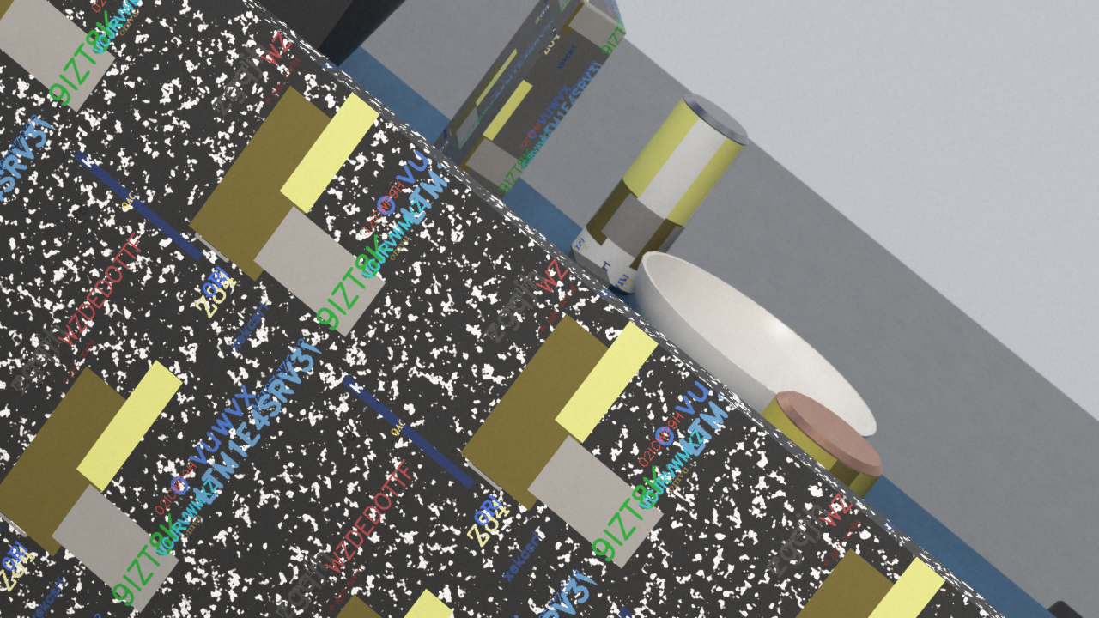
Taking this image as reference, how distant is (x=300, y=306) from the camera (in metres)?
1.991

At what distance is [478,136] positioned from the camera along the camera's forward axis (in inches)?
106.26

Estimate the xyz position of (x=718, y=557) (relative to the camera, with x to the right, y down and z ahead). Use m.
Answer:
(0.075, 0.110, 1.943)

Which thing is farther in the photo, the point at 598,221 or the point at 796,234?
the point at 796,234

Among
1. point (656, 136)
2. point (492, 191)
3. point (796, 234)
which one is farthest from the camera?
point (796, 234)

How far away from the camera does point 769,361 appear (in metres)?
2.900

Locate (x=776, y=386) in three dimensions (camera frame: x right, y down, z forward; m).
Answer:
(0.149, 0.051, 2.889)

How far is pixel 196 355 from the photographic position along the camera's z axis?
6.584ft

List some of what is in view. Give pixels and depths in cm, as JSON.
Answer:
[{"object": "can", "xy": [662, 190], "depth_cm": 286.9}]

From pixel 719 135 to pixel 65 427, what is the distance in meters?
0.910

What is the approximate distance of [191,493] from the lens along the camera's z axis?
6.602 ft

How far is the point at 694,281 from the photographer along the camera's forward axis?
2888 mm

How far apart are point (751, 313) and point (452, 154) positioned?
0.280 meters

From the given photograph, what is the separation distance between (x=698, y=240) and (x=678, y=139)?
11.490ft

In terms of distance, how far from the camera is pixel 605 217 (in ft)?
9.470

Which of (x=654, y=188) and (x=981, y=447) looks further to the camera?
(x=981, y=447)

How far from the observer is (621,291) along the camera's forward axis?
2894 millimetres

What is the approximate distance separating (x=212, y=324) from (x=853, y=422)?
3.021 feet
